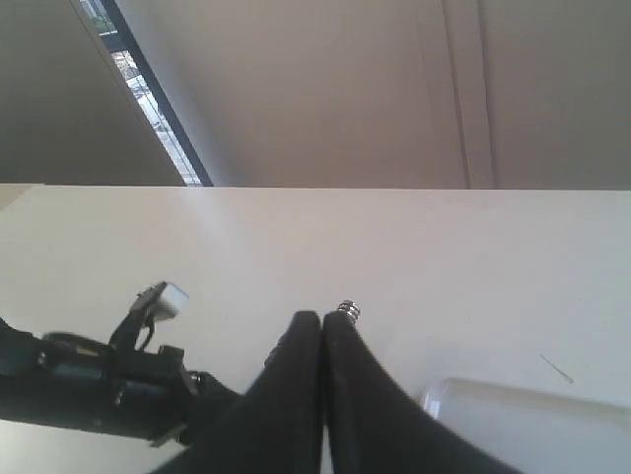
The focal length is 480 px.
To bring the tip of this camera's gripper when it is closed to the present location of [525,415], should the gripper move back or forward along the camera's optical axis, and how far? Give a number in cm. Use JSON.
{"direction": "forward", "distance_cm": 33.3}

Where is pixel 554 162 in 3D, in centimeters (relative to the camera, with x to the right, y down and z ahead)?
(45.4, -10.0, 92.7)

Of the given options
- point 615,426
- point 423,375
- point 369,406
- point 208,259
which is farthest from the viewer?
point 208,259

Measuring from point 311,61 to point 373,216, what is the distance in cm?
45.8

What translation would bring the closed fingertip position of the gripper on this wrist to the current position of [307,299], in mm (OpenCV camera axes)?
(-9, 79, 522)

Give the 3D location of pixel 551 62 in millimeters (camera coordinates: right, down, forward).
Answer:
(393, -253, 813)

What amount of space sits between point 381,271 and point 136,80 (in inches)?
41.02

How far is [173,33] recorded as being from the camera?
118.2 centimetres

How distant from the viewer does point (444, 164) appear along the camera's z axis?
1.054 m

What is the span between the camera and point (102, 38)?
128.1cm

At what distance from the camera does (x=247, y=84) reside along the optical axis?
1174mm

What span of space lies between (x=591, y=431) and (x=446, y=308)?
18.6cm

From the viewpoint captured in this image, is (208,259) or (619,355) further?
(208,259)

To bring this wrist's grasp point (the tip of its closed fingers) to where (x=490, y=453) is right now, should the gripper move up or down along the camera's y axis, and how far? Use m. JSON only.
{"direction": "down", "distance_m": 0.179}

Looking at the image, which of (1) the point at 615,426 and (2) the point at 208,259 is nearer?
(1) the point at 615,426

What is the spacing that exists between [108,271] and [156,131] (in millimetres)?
710

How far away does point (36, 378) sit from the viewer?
350 millimetres

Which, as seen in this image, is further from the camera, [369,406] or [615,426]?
[615,426]

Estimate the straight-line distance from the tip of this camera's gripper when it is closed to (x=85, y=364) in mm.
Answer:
312

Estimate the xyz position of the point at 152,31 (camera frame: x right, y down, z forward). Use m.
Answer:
(-0.400, -0.454, 1.208)

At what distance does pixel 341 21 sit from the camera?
0.948m

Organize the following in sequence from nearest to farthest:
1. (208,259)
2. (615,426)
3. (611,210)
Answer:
(615,426) → (611,210) → (208,259)

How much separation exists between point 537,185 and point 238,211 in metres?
0.595

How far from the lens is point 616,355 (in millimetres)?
475

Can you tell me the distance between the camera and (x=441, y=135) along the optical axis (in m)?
1.009

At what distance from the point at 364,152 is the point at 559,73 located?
0.440 metres

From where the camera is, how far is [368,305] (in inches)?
23.91
